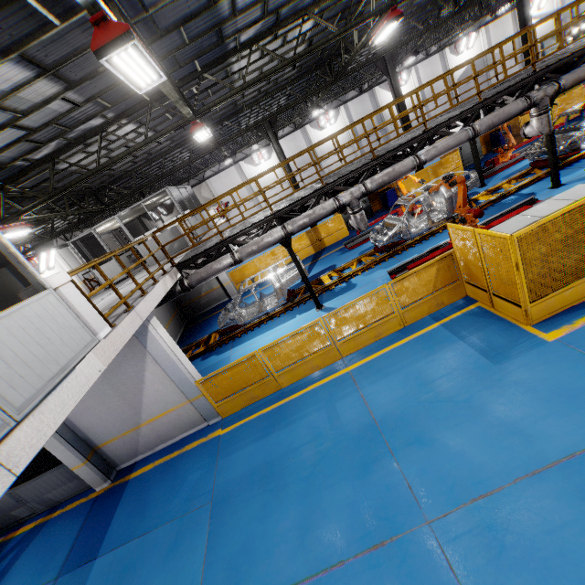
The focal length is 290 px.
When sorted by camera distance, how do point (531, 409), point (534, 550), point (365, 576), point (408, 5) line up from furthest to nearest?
point (408, 5) > point (531, 409) > point (365, 576) > point (534, 550)

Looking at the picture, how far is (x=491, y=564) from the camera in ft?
12.2

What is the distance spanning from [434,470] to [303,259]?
1485 cm

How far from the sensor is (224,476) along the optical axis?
686 cm

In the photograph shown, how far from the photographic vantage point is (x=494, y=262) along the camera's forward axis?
655 centimetres

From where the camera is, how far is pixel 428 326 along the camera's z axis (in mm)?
7988

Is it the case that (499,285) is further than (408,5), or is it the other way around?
(408,5)

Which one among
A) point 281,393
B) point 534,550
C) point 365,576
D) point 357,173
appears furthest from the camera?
point 357,173

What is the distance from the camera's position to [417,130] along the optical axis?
11492 mm

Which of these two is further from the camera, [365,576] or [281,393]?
[281,393]

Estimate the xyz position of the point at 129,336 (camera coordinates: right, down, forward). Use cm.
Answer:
(-347, 94, 621)

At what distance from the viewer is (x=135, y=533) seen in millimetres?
6656

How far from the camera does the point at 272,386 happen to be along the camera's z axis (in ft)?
28.2

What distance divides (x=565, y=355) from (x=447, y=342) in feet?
7.01

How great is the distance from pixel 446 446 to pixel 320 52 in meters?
17.0

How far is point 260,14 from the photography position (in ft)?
27.2

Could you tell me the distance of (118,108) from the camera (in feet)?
30.2

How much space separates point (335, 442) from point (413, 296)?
4.41m

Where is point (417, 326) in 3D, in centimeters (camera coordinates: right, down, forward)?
(350, 96, 820)

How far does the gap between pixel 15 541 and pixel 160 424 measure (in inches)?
204

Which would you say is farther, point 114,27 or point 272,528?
point 272,528

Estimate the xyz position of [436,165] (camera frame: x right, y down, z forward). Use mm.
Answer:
(8782, -7723, 17844)

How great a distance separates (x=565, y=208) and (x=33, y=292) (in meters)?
9.79
